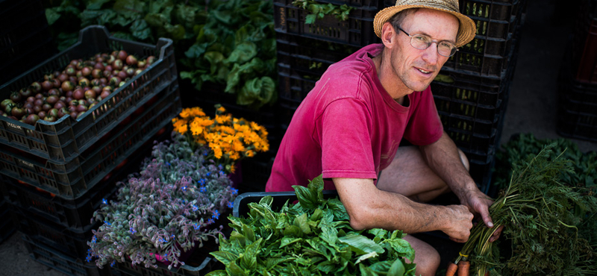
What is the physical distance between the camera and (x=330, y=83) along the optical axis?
6.86 ft

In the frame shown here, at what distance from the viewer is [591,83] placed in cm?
350

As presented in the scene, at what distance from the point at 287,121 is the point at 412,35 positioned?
1.48m

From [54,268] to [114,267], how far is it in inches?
24.2

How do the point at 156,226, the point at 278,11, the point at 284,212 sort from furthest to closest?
the point at 278,11 > the point at 156,226 > the point at 284,212

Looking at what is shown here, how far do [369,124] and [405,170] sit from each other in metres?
0.84

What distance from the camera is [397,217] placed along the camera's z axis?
200 cm

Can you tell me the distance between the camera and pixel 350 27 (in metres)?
2.82

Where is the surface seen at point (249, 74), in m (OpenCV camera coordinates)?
(-0.33, -0.43, 3.30)

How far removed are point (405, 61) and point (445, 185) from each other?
3.15 feet

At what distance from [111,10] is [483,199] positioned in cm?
302

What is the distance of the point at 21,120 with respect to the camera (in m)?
2.82

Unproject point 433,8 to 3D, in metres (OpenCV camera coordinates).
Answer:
(0.55, -0.53, 1.99)

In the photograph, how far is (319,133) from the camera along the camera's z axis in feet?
7.08

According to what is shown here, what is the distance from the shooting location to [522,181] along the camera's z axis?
2.28 m

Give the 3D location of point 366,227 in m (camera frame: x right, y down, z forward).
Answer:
(0.27, 0.36, 1.94)

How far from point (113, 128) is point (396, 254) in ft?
5.94

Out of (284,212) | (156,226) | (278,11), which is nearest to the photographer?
(284,212)

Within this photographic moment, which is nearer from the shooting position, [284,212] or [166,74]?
[284,212]

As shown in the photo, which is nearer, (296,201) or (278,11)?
(296,201)

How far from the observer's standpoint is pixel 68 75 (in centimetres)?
318

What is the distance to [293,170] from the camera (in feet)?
7.83

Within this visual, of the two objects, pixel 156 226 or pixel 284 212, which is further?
pixel 156 226
